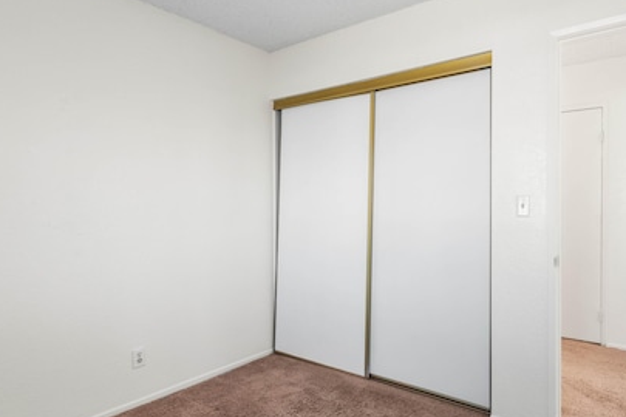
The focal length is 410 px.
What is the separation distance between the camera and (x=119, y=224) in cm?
264

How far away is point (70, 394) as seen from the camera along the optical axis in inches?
96.1

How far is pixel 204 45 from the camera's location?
3.05m

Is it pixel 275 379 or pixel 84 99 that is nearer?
pixel 84 99

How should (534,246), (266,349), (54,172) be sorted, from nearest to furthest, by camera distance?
(534,246) < (54,172) < (266,349)

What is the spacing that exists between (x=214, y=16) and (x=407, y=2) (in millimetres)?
1277

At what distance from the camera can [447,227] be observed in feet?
8.07

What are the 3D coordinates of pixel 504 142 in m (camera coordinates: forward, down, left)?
(2.13, -0.36, -1.05)

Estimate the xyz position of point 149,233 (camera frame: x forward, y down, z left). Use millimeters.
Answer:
(2765, 160, 988)

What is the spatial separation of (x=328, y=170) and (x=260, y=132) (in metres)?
0.70

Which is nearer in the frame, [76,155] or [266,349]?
[76,155]

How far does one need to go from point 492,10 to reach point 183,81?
200 centimetres

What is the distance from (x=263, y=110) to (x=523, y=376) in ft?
8.71

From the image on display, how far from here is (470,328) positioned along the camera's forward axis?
2.35 metres

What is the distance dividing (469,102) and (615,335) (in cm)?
248

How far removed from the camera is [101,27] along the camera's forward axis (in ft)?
8.44

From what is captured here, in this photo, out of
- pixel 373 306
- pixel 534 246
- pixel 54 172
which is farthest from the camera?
pixel 373 306

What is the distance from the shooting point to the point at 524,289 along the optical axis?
2043mm

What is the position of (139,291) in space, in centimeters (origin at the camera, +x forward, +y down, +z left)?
(272, 51, 102)

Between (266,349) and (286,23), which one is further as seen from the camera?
(266,349)

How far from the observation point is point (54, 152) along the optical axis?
2398mm

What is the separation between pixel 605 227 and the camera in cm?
323

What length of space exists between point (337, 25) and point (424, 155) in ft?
3.71
